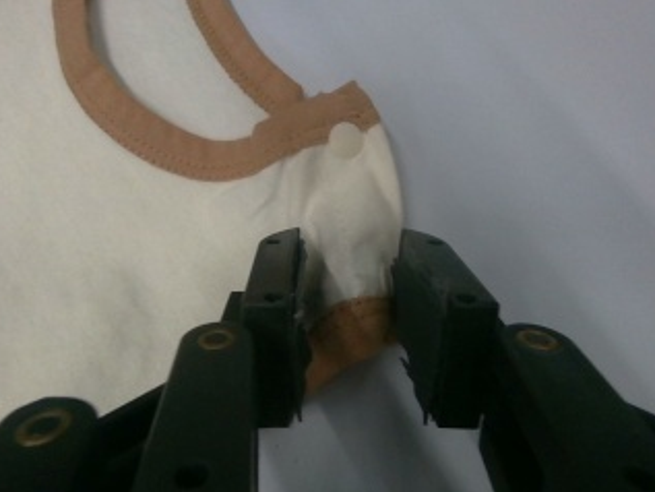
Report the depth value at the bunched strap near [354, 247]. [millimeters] Somewhere near 92mm.
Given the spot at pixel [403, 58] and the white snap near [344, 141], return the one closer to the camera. It's the white snap near [344, 141].
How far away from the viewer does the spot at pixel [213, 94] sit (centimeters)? Approximately 13cm.
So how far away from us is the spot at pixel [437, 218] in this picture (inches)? Depth: 5in.
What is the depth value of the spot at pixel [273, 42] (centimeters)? It's roughly 13cm from the lens.
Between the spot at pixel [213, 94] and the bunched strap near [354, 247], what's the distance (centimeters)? roughly 7cm
